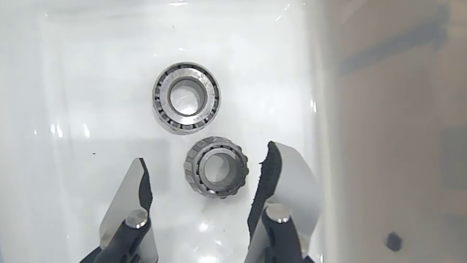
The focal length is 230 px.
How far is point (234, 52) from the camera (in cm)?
14.4
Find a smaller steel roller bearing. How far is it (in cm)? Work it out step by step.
Position in the image: (215, 167)
Endpoints: (185, 158), (246, 175)
Span in the image = √((246 − 185)² + (175 − 158)²) = 63 px
Real span ≈ 3.8 cm
Distance from the camera = focal length × real span / span in the image = 230 × 3.8 / 63 = 13.9 cm
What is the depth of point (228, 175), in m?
0.145
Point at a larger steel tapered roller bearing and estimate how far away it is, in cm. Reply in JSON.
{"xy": [185, 96], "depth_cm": 13.7}
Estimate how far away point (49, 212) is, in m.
0.138
